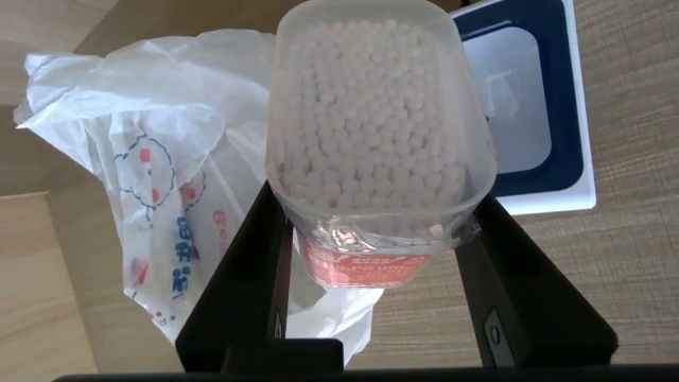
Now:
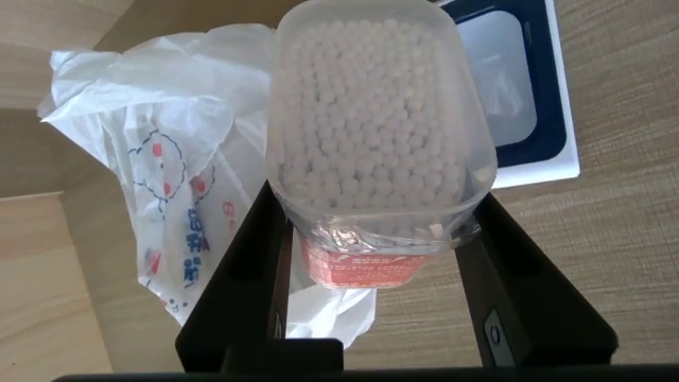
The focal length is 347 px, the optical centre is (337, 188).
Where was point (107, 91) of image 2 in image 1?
[88, 98]
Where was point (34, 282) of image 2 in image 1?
[17, 286]
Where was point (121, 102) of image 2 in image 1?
[103, 109]
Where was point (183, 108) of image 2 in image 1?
[171, 113]
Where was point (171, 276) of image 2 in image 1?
[159, 286]
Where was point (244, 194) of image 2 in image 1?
[236, 203]
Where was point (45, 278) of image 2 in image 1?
[29, 282]
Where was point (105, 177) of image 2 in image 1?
[91, 180]
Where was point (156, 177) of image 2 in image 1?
[144, 184]
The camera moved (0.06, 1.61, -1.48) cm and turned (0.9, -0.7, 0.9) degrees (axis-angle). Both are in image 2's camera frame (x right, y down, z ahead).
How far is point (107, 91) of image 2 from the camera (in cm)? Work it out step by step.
Match in image 1: (88, 98)
Lens distortion: small
Without the rotation = (88, 98) rotated by (-0.9, 0.7, -0.9) degrees = (94, 108)
Disparity in y = 108 − 91 = 17 px
Pixels from centre = 108 − 188 = -80 px
Depth = (focal length × move down − pixels from centre × move ahead) ÷ disparity = (347 × 1.61 − (-80) × (-1.48)) ÷ 17 = (558.67 − 118.4) ÷ 17 = 440.27 ÷ 17 = 25.9 cm
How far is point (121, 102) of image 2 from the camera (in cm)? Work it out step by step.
Match in image 1: (103, 109)
Lens distortion: small
Without the rotation = (103, 109) rotated by (-0.9, 0.7, -0.9) degrees = (109, 119)
Disparity in y = 119 − 102 = 17 px
Pixels from centre = 119 − 188 = -69 px
Depth = (focal length × move down − pixels from centre × move ahead) ÷ disparity = (347 × 1.61 − (-69) × (-1.48)) ÷ 17 = (558.67 − 102.12) ÷ 17 = 456.55 ÷ 17 = 26.9 cm
